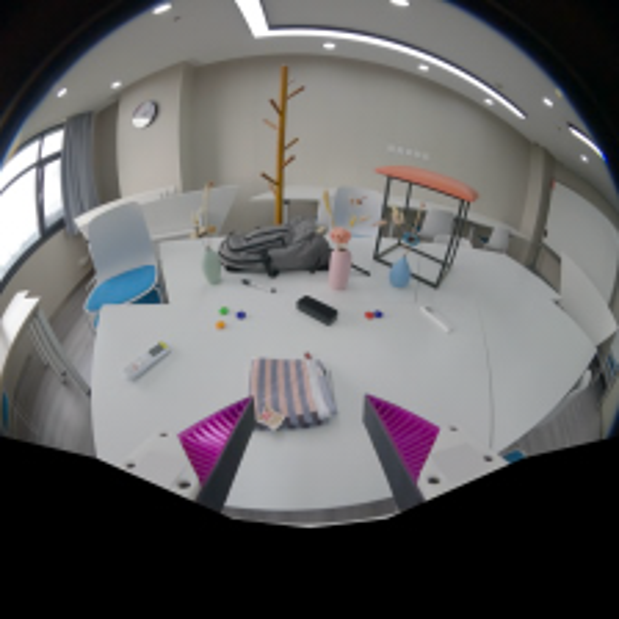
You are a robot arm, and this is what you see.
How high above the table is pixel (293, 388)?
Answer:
23 millimetres.
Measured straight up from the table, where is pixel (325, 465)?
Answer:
0 millimetres.
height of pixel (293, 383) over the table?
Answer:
20 millimetres.
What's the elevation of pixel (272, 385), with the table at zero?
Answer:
21 millimetres.
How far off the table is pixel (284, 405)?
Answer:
24 millimetres.
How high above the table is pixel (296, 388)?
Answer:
21 millimetres.
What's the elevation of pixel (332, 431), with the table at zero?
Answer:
0 millimetres.
